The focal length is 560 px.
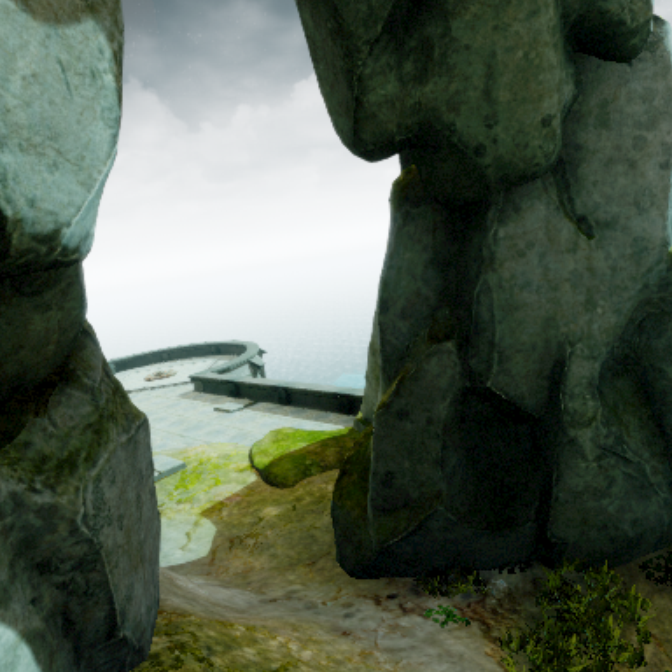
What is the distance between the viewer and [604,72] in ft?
25.1

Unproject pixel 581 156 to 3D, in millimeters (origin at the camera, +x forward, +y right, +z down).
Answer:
(7845, 3436, -2473)

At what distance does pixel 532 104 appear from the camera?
23.4 ft

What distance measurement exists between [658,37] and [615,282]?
10.9 feet

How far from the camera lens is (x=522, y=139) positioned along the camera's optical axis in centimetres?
731

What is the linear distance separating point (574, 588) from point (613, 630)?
2.42 ft

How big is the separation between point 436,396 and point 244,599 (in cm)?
436

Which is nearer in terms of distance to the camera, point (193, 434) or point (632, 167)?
point (632, 167)

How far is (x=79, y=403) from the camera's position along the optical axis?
15.4ft

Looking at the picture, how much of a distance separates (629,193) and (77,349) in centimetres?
739

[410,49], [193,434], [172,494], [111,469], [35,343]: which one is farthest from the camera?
[193,434]

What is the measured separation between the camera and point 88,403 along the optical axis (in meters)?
4.80

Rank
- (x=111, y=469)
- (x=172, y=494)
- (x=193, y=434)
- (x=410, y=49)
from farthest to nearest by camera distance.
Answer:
(x=193, y=434) > (x=172, y=494) > (x=410, y=49) > (x=111, y=469)

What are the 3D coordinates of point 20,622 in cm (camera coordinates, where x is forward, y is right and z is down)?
(368, -209, 191)

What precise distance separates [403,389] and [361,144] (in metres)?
3.67

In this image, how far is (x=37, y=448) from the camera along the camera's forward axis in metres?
4.06

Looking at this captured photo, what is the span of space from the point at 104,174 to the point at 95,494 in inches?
95.5

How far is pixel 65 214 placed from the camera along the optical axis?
3162 millimetres

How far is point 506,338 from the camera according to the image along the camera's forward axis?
26.6 feet

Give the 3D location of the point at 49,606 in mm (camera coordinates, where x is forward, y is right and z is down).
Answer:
(4059, -2089, 1991)

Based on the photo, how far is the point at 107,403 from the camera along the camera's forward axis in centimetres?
504

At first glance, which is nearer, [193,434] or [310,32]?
[310,32]

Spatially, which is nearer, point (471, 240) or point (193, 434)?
point (471, 240)
